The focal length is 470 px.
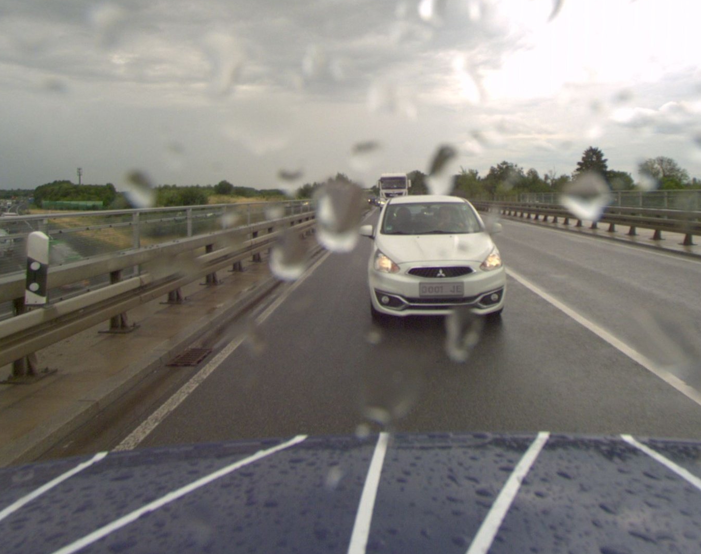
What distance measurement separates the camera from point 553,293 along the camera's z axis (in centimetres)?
728

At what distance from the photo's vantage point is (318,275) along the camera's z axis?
9.99 meters

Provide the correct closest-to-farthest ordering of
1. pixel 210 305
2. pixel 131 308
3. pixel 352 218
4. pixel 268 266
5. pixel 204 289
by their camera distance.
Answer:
pixel 131 308 → pixel 210 305 → pixel 204 289 → pixel 268 266 → pixel 352 218

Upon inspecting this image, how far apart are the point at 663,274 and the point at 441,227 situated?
434cm

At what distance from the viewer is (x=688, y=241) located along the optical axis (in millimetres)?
10782

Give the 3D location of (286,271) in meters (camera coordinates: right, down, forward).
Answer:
(-1.31, -0.16, 10.20)

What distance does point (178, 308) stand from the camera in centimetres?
674

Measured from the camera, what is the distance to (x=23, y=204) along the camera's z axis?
365 cm

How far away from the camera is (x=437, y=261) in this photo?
18.3ft

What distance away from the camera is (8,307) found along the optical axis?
378 centimetres

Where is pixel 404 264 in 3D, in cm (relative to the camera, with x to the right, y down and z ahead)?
(67, -16, 566)

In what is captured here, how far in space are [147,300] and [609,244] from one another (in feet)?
38.9

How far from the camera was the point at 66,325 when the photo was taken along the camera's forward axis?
419 cm

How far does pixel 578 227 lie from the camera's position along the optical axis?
56.7 ft

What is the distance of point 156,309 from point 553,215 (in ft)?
57.8

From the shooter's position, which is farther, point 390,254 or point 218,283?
point 218,283

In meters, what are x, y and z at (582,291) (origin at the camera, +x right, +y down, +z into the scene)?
(3.67, 0.23, 7.32)

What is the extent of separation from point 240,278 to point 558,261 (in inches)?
271

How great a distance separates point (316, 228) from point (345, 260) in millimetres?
5272

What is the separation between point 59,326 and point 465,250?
4243 mm

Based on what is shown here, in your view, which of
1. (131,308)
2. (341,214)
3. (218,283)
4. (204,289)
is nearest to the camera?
(131,308)

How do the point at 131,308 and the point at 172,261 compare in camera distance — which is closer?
the point at 131,308
